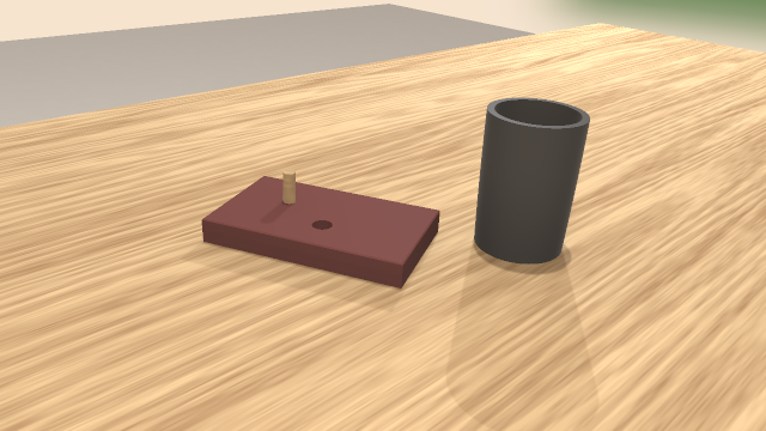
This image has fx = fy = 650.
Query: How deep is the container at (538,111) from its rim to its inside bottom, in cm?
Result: 4.9
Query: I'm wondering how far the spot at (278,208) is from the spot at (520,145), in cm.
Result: 9.8
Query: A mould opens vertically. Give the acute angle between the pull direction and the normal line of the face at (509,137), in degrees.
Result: 90
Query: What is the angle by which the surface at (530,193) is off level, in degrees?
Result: 89
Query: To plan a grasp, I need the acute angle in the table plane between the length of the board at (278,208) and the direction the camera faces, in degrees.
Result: 71
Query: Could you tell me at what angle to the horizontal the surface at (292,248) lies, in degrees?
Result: 90
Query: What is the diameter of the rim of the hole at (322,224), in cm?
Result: 0.8
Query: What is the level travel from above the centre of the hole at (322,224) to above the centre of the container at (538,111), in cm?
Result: 8.0
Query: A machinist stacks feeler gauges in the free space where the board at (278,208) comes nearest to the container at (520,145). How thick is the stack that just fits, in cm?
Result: 1.5
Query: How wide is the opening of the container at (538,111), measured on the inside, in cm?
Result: 3.2
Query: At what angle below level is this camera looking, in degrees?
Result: 26
